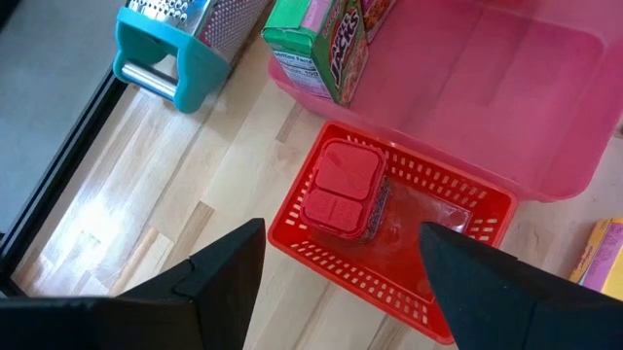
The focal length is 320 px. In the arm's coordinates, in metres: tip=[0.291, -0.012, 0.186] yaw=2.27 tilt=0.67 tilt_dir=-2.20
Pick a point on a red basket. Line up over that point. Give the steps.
Red basket: pixel (313, 261)
Going straight down, the gripper lands at: (365, 258)
Error right in the image ≈ -0.037 m
Error up in the image ≈ -0.004 m
Image right, in the arm's axes = (cos(yaw), sin(yaw)) = (cos(2.27), sin(2.27)) = (-0.644, 0.765)
Image up, in the arm's axes = (-sin(yaw), cos(yaw)) = (-0.765, -0.644)
Move = error right · image right + error up · image up = -0.037 · (-0.644, 0.765) + (-0.004) · (-0.765, -0.644) = (0.027, -0.026) m
New position = tip + move = (0.291, -0.012) + (0.027, -0.026) = (0.318, -0.038) m
Distance to move = √(0.027² + (-0.026)²) = 0.037 m
Lined up before moving (within 0.02 m)? 0.037 ≥ 0.02, so no
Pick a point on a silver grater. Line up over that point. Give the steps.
Silver grater: pixel (185, 39)
Going straight down, the gripper lands at: (365, 258)
Error right in the image ≈ -0.153 m
Error up in the image ≈ 0.197 m
Image right, in the arm's axes = (cos(yaw), sin(yaw)) = (cos(2.27), sin(2.27)) = (-0.644, 0.765)
Image up, in the arm's axes = (-sin(yaw), cos(yaw)) = (-0.765, -0.644)
Move = error right · image right + error up · image up = -0.153 · (-0.644, 0.765) + 0.197 · (-0.765, -0.644) = (-0.052, -0.244) m
New position = tip + move = (0.291, -0.012) + (-0.052, -0.244) = (0.239, -0.256) m
Distance to move = √((-0.052)² + (-0.244)²) = 0.249 m
Lined up before moving (within 0.02 m)? 0.249 ≥ 0.02, so no
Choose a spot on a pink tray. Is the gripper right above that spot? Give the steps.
Pink tray: pixel (507, 87)
Going straight down, the gripper lands at: (365, 258)
Error right in the image ≈ 0.137 m
Error up in the image ≈ 0.147 m
Image right, in the arm's axes = (cos(yaw), sin(yaw)) = (cos(2.27), sin(2.27)) = (-0.644, 0.765)
Image up, in the arm's axes = (-sin(yaw), cos(yaw)) = (-0.765, -0.644)
Move = error right · image right + error up · image up = 0.137 · (-0.644, 0.765) + 0.147 · (-0.765, -0.644) = (-0.201, 0.010) m
New position = tip + move = (0.291, -0.012) + (-0.201, 0.010) = (0.090, -0.002) m
Distance to move = √((-0.201)² + 0.010²) = 0.201 m
Lined up (within 0.02 m)? 0.201 ≥ 0.02, so no
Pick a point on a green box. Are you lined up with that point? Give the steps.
Green box: pixel (316, 50)
Going straight down, the gripper lands at: (365, 258)
Error right in the image ≈ -0.021 m
Error up in the image ≈ 0.133 m
Image right, in the arm's axes = (cos(yaw), sin(yaw)) = (cos(2.27), sin(2.27)) = (-0.644, 0.765)
Image up, in the arm's axes = (-sin(yaw), cos(yaw)) = (-0.765, -0.644)
Move = error right · image right + error up · image up = -0.021 · (-0.644, 0.765) + 0.133 · (-0.765, -0.644) = (-0.088, -0.102) m
New position = tip + move = (0.291, -0.012) + (-0.088, -0.102) = (0.203, -0.114) m
Distance to move = √((-0.088)² + (-0.102)²) = 0.135 m
Lined up (within 0.02 m)? 0.135 ≥ 0.02, so no
